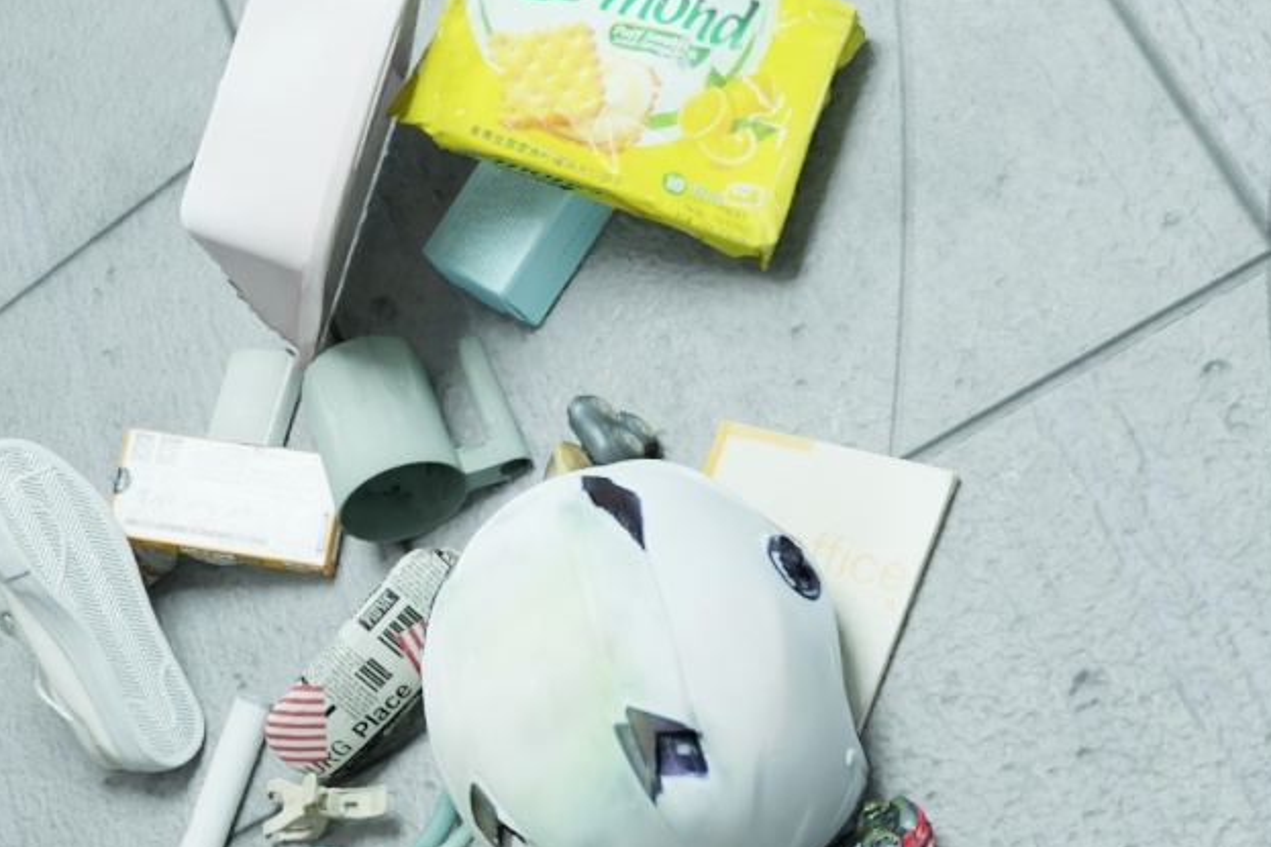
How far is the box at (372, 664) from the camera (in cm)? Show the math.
Edge pixels: (455, 553), (279, 760)
Real size ≈ 16.3 cm
Size in the image = √((455 - 279)² + (760 - 553)²) = 272 px
Focal length ≈ 1870 px
Distance = focal length · real size / size in the image = 1870 · 16.3 / 272 = 112.1 cm
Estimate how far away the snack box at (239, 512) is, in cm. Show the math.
Edge pixels: (110, 499), (340, 528)
Real size ≈ 15.1 cm
Size in the image = √((340 - 110)² + (528 - 499)²) = 232 px
Distance = focal length · real size / size in the image = 1870 · 15.1 / 232 = 121.7 cm
